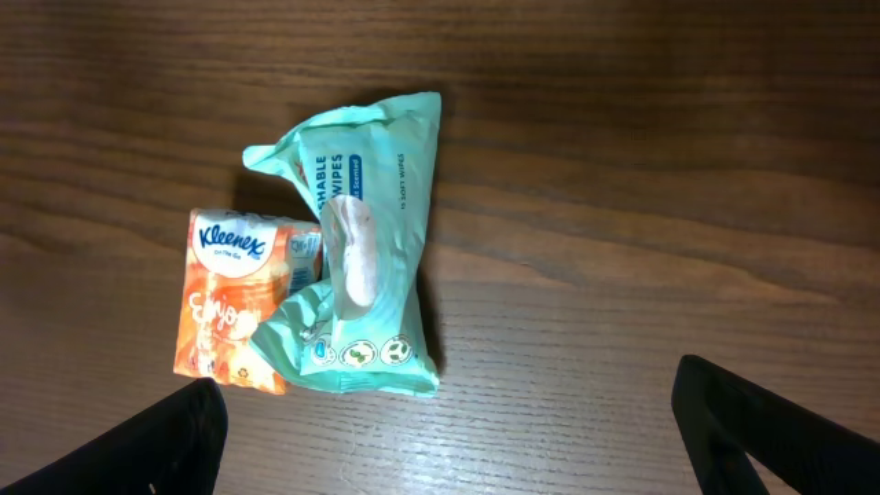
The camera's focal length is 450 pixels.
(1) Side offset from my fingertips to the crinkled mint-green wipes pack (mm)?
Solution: left 28 mm
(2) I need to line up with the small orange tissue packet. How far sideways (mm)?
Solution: left 82 mm
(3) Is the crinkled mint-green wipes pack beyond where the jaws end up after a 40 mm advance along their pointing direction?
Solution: yes
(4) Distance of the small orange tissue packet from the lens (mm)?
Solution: 180 mm
